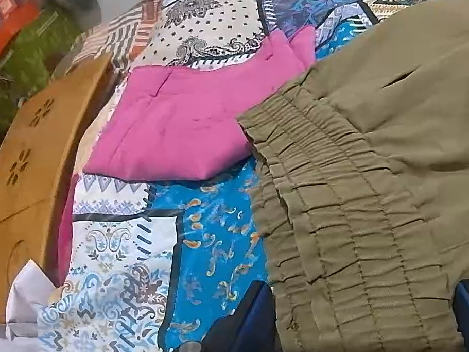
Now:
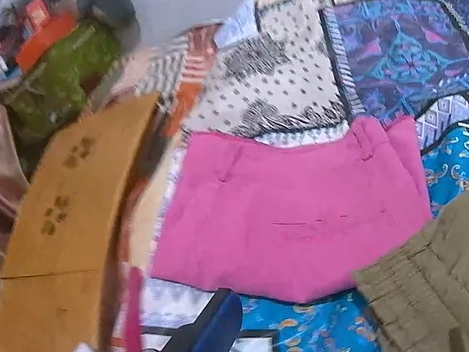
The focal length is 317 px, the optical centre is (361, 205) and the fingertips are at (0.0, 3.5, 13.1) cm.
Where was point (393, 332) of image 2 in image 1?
[260, 148]
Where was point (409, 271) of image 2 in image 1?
[281, 104]
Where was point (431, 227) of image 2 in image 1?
[303, 74]
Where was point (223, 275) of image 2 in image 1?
[141, 164]
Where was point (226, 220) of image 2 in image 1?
[149, 123]
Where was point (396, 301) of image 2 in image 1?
[267, 126]
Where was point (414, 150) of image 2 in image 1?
[310, 47]
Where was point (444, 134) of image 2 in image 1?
[335, 30]
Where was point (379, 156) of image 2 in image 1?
[278, 54]
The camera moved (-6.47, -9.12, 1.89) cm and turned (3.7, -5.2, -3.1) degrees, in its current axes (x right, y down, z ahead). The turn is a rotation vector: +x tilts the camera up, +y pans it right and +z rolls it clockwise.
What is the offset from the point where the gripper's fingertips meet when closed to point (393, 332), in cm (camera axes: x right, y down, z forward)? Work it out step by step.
In image 1: (260, 148)
Lens distortion: small
Without the rotation = (260, 148) rotated by (-3.7, 5.2, 3.1) degrees = (294, 166)
Shift in y = 166 − 332 = -166 px
Pixels from centre = 166 − 205 = -39 px
Depth = (focal length × move down − pixels from centre × move ahead) ÷ shift = (317 × (-9.12) − (-39) × 1.89) ÷ (-166) = (-2891.04 − (-73.71)) ÷ (-166) = -2817.33 ÷ (-166) = 17.0 cm
Right of the camera ≈ 1.8 cm
Down from the camera ≈ 7.2 cm
Offset = (right, down, depth) − fingertips = (1.8, 7.2, 17.0) − (0.0, 3.5, 13.1) = (1.8, 3.7, 3.9) cm
Between the fingers? no
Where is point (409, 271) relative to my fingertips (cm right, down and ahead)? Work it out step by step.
In image 1: (281, 104)
Lens distortion: small
Without the rotation = (281, 104) rotated by (-3.7, 5.2, 3.1) degrees = (317, 124)
Shift in y = 124 − 271 = -147 px
Pixels from centre = 124 − 205 = -81 px
Depth = (focal length × move down − pixels from centre × move ahead) ÷ shift = (317 × (-9.12) − (-81) × 1.89) ÷ (-147) = (-2891.04 − (-153.09)) ÷ (-147) = -2737.95 ÷ (-147) = 18.6 cm
Right of the camera ≈ 2.9 cm
Down from the camera ≈ 4.0 cm
Offset = (right, down, depth) − fingertips = (2.9, 4.0, 18.6) − (0.0, 3.5, 13.1) = (2.9, 0.5, 5.5) cm
Between the fingers? no
